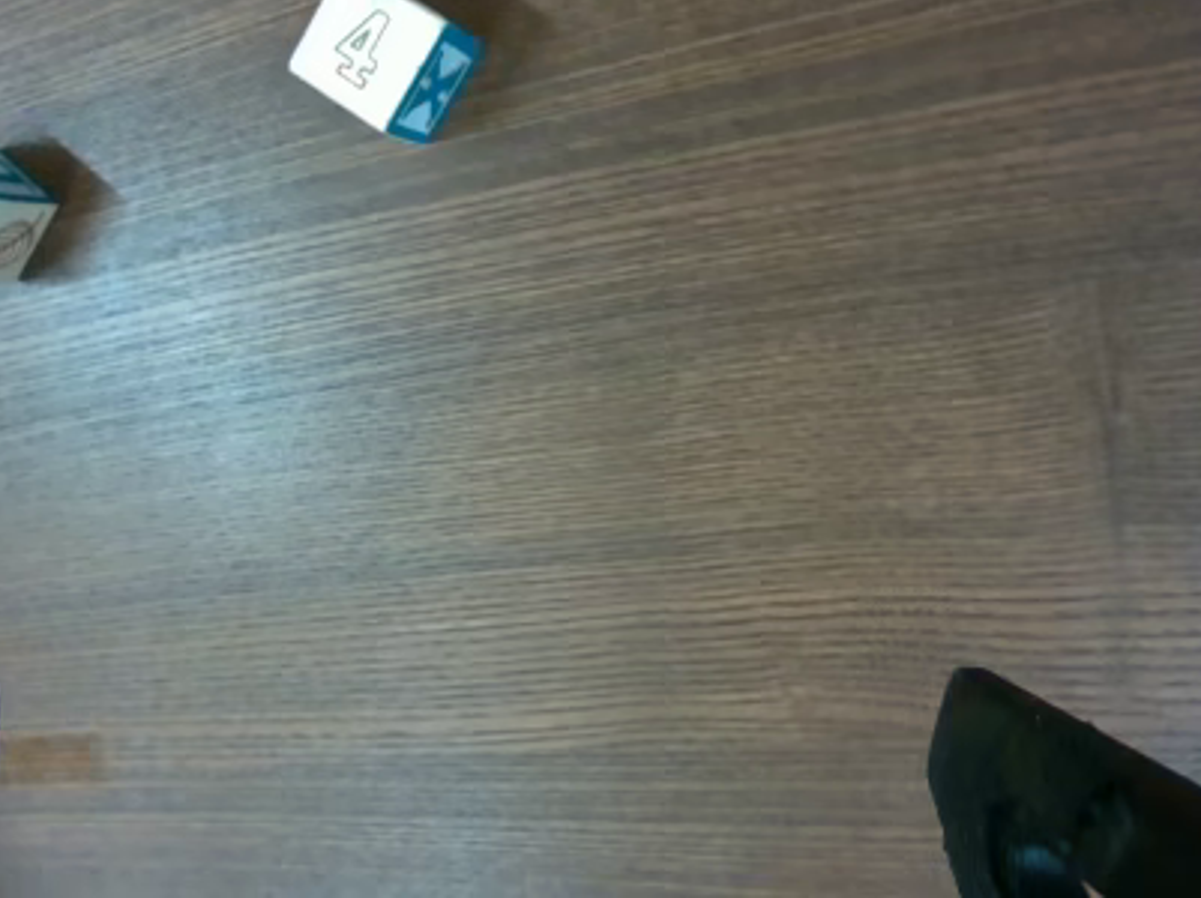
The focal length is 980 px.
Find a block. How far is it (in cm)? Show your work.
Pixel: (384, 58)
Endpoints: (316, 15), (453, 100)
Size in pixels = sqrt((453 - 316)^2 + (100 - 15)^2) = 161 px
Real size ≈ 3.9 cm
Distance = focal length * real size / size in pixels = 980 * 3.9 / 161 = 23.7 cm
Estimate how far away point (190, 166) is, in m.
0.28
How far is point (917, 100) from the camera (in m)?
0.22
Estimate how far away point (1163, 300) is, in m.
0.21
